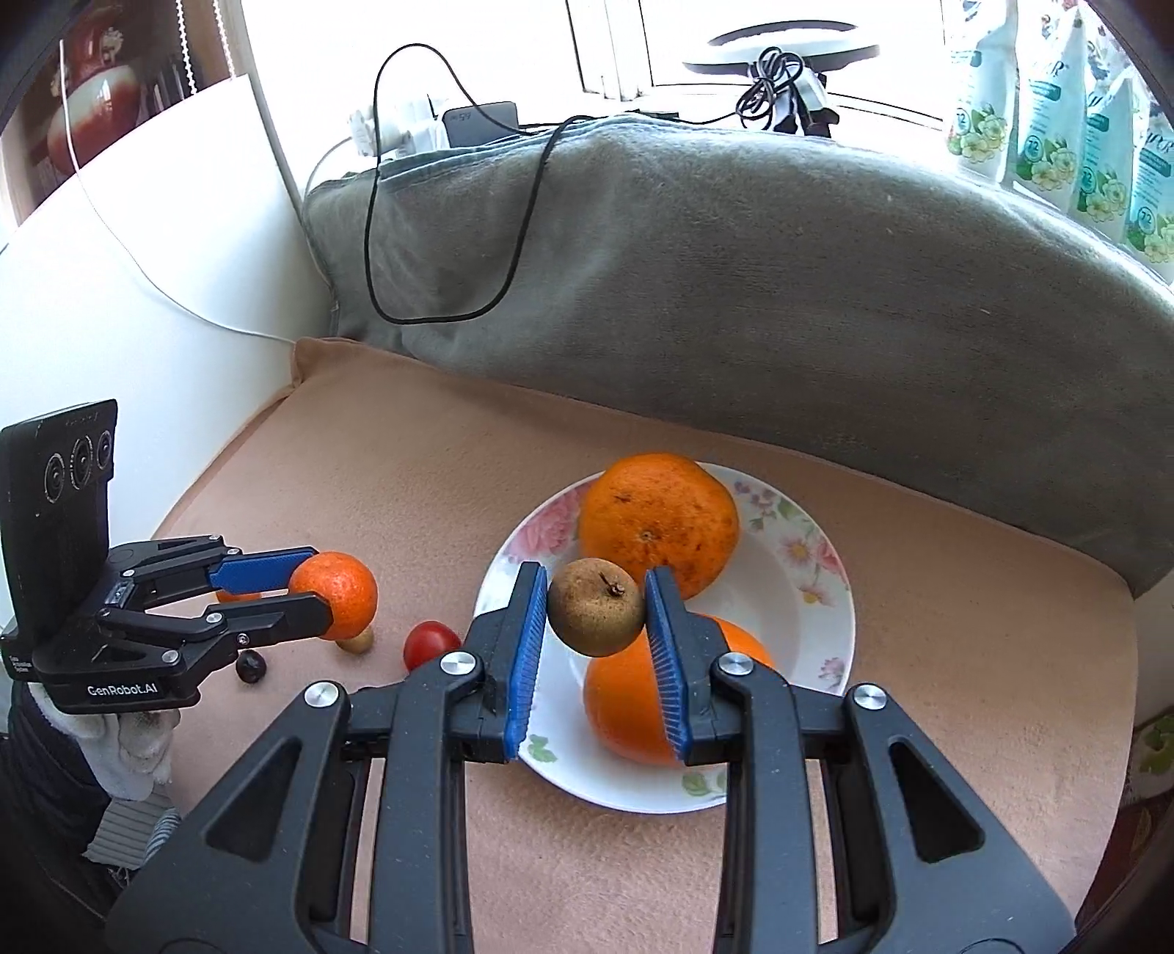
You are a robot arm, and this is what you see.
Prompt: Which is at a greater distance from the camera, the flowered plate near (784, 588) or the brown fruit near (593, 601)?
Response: the flowered plate

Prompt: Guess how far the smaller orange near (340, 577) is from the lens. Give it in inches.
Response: 6 in

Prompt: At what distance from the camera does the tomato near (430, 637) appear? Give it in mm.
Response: 208 mm

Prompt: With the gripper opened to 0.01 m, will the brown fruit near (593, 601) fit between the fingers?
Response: no

